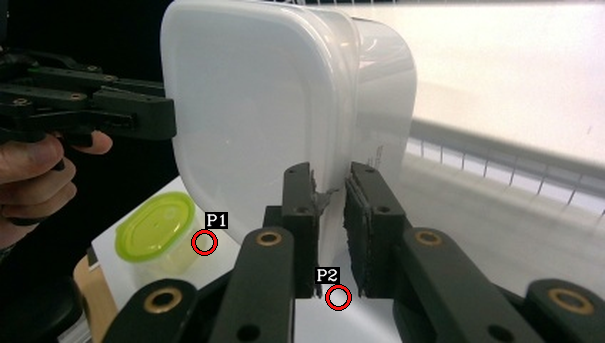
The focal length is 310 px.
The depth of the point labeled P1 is 42 centimetres.
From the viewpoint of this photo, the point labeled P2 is 31 centimetres away.
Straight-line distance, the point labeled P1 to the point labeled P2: 20 centimetres.
